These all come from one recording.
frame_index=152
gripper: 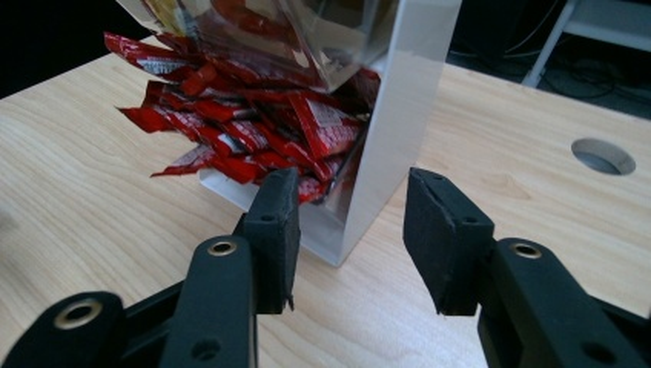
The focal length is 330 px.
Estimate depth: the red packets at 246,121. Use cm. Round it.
17
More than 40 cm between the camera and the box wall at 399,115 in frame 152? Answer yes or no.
No
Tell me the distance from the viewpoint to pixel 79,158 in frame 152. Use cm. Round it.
29
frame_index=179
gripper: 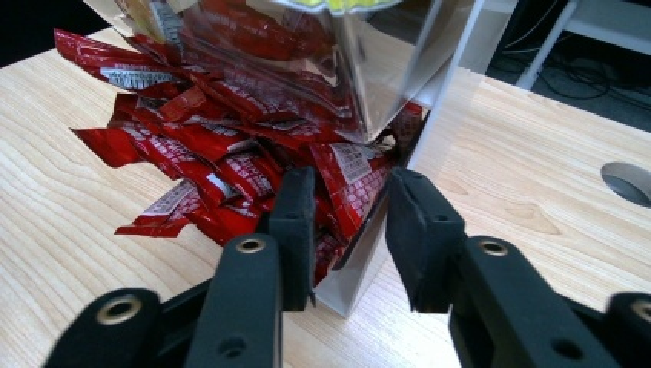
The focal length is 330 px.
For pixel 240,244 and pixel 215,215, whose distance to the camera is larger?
pixel 215,215
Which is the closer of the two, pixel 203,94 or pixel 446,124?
pixel 203,94
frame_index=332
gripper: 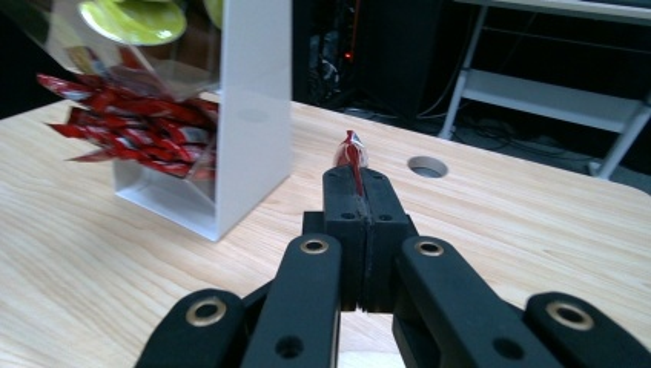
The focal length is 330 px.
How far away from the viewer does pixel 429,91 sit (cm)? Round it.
179
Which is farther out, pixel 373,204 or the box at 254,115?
box at 254,115
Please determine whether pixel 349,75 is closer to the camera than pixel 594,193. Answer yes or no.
No
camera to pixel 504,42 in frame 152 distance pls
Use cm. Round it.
135
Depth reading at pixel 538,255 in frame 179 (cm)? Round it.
22
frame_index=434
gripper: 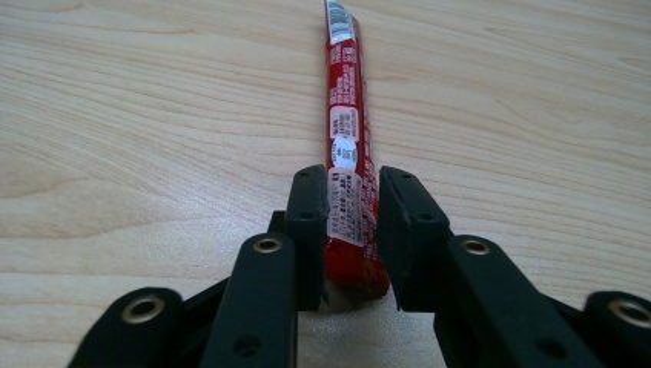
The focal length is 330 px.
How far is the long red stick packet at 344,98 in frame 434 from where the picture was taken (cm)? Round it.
14
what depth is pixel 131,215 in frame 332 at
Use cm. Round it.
32
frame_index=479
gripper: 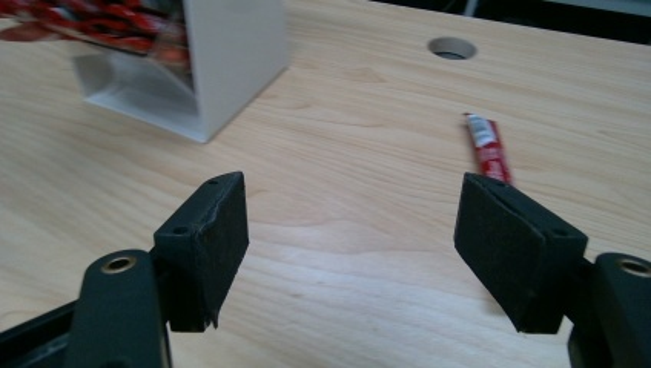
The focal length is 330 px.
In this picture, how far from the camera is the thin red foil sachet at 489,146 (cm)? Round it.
23
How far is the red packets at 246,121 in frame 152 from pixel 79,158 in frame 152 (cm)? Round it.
22
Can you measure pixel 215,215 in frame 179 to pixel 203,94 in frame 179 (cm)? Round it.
4
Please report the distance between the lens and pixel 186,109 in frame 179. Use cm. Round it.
11
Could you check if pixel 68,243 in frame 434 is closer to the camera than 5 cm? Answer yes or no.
No
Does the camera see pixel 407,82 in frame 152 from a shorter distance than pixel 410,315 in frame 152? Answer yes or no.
Yes
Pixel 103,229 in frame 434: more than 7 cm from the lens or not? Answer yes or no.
Yes
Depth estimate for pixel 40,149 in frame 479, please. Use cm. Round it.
25
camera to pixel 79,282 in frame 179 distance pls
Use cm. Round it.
19
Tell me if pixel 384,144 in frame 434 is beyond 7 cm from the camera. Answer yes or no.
Yes
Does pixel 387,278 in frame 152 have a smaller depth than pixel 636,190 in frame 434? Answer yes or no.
No
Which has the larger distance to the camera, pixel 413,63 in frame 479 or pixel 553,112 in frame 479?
pixel 413,63 in frame 479
